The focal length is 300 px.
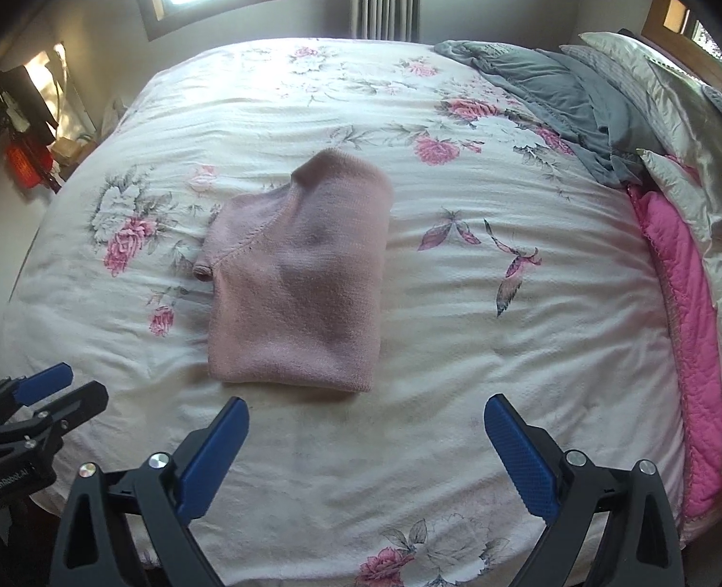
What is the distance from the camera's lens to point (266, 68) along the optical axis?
713mm

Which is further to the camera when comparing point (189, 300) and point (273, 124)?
point (273, 124)

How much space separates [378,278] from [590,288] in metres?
0.34

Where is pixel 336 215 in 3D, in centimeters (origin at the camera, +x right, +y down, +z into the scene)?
(-3.1, -9.8, 36.0)

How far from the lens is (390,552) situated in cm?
23.8

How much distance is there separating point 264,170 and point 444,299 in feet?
1.25

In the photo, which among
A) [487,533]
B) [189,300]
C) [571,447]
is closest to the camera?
[487,533]

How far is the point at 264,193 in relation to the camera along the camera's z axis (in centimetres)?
44.4

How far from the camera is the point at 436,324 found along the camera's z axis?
1.177 feet

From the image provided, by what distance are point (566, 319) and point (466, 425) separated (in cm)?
21.5

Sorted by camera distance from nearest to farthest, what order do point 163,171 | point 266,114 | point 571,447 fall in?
point 571,447 → point 163,171 → point 266,114

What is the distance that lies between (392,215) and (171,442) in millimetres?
452

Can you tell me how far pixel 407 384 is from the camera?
33.5 cm

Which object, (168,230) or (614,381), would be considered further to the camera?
(168,230)

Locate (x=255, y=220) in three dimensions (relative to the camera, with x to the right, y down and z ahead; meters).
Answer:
(-0.154, -0.107, 0.401)

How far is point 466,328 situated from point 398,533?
269 mm

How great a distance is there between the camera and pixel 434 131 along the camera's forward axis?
498mm

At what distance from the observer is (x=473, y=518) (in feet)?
0.84

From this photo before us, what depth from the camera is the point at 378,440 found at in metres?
0.31

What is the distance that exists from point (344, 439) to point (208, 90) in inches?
38.48

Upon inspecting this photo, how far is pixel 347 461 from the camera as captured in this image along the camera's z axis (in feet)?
0.96

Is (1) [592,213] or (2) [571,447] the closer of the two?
(2) [571,447]

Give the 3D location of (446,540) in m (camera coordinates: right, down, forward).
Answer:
(0.099, 0.287, 0.242)
